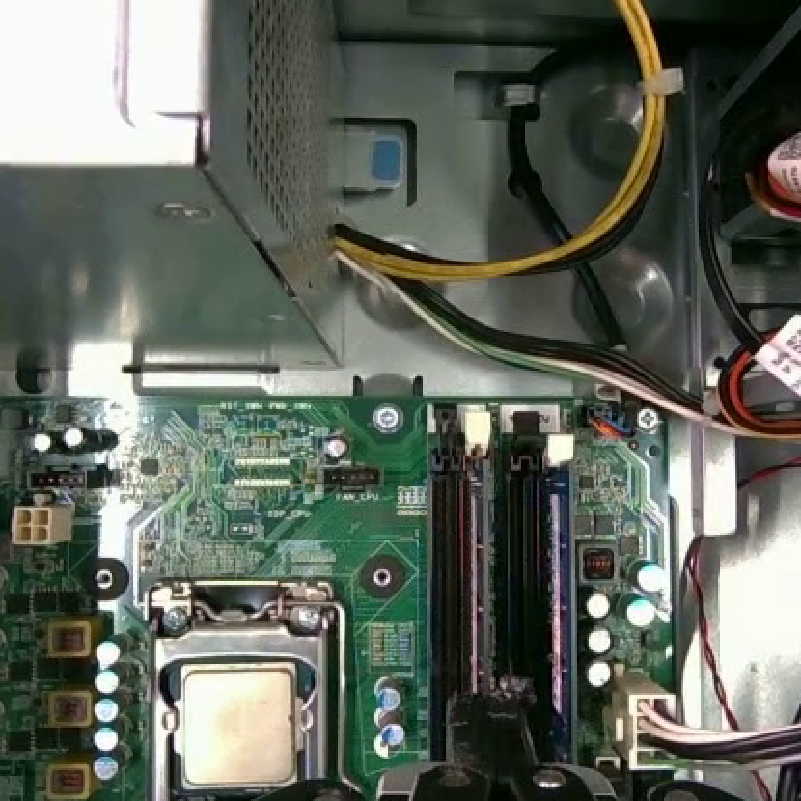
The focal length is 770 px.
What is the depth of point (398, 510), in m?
0.211
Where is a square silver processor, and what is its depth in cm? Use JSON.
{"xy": [238, 734], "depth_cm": 20.0}
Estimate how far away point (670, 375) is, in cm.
22.5
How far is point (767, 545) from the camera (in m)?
0.232
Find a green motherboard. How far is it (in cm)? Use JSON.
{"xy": [49, 570], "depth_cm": 20.6}
